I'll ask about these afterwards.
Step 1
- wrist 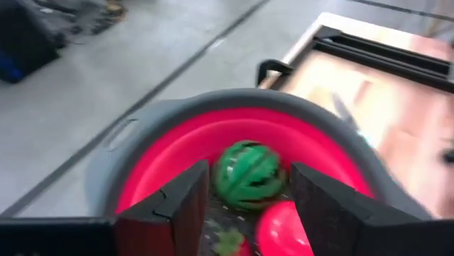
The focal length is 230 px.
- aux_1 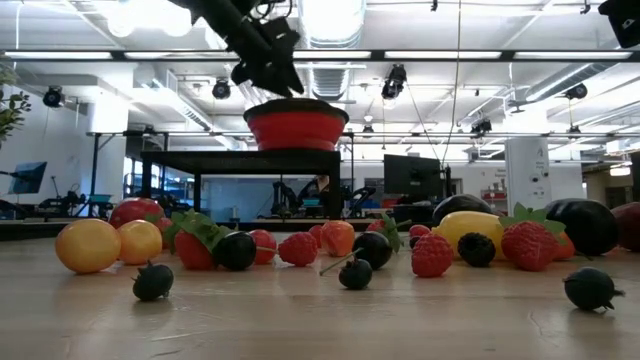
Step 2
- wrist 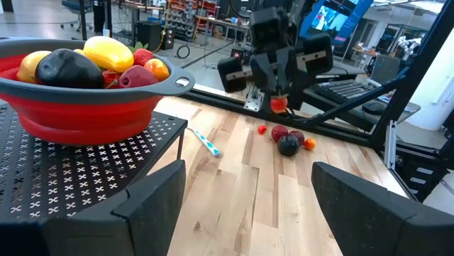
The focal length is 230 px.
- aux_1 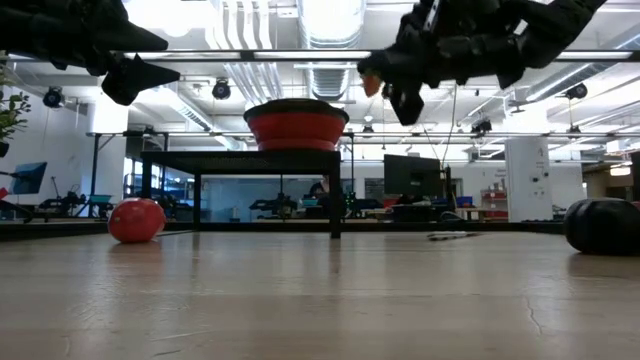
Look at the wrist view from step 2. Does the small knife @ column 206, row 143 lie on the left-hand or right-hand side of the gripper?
left
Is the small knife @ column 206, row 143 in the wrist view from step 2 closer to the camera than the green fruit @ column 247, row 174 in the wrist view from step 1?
no
